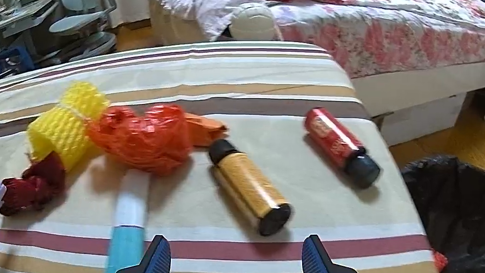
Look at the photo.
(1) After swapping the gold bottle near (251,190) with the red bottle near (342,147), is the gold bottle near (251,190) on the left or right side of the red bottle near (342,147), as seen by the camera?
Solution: Right
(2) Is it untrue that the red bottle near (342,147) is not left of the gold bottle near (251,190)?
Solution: No
